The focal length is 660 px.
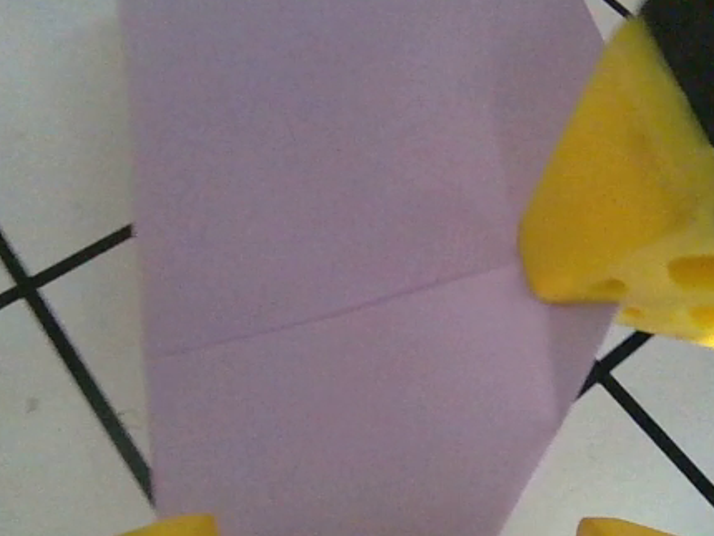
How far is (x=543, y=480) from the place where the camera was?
0.475ft

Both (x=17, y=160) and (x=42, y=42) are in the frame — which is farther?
(x=42, y=42)

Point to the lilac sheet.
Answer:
(342, 241)

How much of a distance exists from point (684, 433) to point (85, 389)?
14.1 cm

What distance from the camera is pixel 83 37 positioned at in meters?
0.204

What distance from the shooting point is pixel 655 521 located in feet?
0.463

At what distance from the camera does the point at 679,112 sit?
7.9 cm

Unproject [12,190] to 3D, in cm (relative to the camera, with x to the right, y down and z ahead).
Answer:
(-9.0, -2.0, 17.6)

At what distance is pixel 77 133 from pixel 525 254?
134 millimetres

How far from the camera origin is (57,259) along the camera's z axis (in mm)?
167

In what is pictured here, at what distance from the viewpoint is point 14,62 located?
19.8cm

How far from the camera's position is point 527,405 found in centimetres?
10.4

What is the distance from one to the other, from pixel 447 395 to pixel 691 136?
53 mm

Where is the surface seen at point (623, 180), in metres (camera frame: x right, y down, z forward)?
(0.036, -0.012, 0.087)

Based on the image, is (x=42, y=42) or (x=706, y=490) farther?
(x=42, y=42)

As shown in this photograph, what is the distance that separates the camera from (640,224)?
0.272ft

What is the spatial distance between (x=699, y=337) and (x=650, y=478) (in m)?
0.057

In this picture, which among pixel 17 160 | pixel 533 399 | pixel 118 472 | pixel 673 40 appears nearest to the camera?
pixel 673 40
